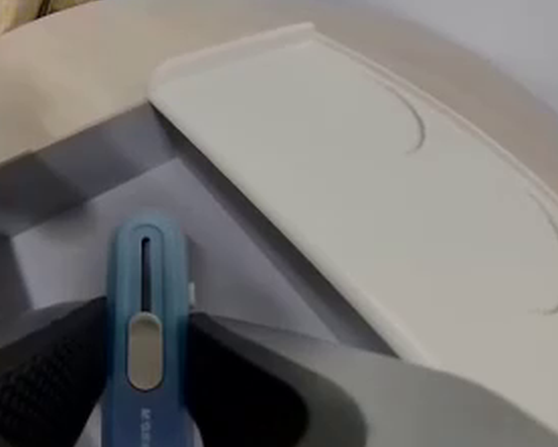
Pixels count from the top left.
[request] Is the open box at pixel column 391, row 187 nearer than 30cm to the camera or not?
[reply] yes
